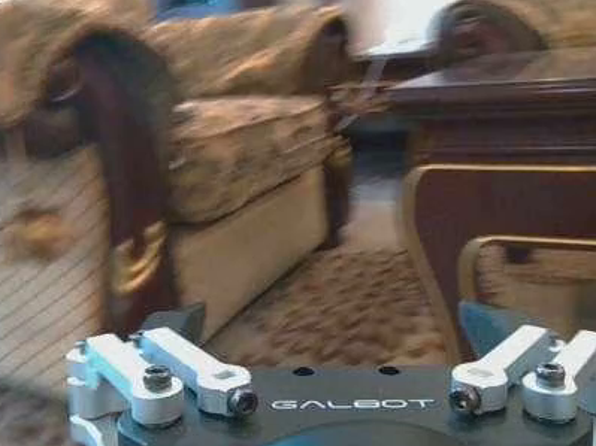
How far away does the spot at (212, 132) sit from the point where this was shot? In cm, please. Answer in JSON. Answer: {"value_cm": 104.3}
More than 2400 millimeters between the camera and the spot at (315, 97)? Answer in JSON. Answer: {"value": false}
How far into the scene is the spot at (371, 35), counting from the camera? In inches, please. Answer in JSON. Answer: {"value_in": 112.3}
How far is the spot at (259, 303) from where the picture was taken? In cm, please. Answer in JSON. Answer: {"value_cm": 137.8}
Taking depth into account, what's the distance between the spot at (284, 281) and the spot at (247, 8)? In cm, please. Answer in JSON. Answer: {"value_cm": 176.9}
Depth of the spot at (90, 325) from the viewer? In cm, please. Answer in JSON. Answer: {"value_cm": 89.8}
